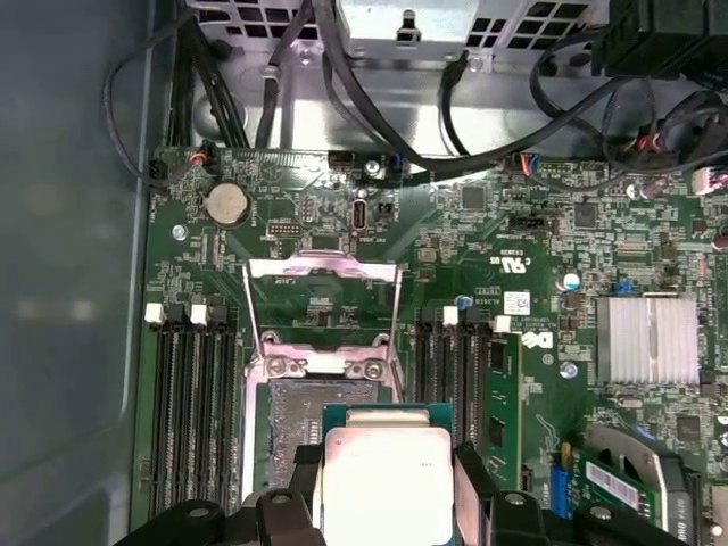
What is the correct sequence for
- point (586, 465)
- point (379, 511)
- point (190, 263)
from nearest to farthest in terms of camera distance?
point (379, 511) < point (586, 465) < point (190, 263)

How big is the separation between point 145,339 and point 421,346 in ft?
0.438

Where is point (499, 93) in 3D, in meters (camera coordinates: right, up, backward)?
(0.076, 0.101, -0.248)

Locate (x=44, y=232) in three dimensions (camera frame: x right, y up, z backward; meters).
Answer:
(-0.108, 0.015, -0.152)

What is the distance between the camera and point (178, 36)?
0.245 meters

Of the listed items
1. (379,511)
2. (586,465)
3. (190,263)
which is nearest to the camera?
(379,511)

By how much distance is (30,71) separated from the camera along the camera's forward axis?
143mm

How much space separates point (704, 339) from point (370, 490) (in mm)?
195

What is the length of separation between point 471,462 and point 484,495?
20 millimetres

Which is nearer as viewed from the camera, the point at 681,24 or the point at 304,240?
the point at 681,24

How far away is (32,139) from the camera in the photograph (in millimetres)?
145

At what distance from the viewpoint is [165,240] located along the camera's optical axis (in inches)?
8.79

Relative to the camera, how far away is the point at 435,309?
0.681ft

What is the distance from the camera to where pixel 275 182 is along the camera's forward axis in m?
0.227

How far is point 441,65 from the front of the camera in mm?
249

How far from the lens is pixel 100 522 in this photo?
0.196 metres

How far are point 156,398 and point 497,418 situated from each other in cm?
15.9

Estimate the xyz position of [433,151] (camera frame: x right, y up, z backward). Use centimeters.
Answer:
(3.9, 6.8, -24.4)

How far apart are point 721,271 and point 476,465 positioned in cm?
19.0

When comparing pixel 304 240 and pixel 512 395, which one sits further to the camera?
pixel 304 240

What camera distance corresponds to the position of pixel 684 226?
231 mm

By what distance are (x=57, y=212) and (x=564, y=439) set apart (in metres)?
0.240

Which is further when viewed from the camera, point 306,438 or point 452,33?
point 306,438
